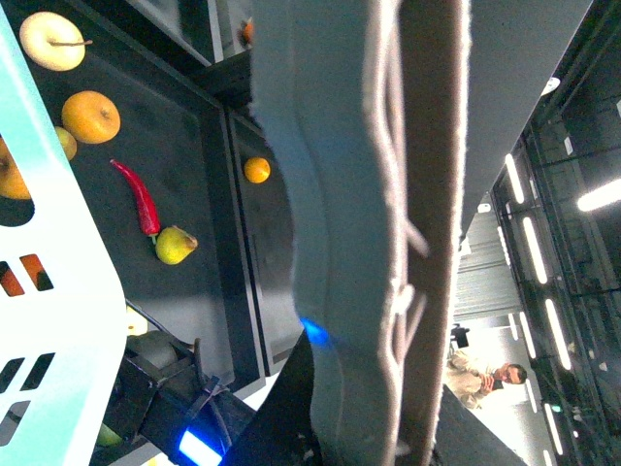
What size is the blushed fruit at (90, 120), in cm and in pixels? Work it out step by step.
True size: about 8.1 cm
Edge pixels: (90, 90), (90, 143)
Apparent size = 143 - 90 = 53 px
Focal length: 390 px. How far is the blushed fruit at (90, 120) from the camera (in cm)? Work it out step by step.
Distance = focal length * true size / apparent size = 390 * 8.1 / 53 = 59.6 cm
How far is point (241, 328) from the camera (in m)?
0.889
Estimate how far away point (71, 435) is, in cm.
19.4
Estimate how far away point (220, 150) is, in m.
0.951
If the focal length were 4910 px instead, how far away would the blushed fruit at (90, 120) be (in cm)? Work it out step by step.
Distance = focal length * true size / apparent size = 4910 * 8.1 / 53 = 750.4 cm
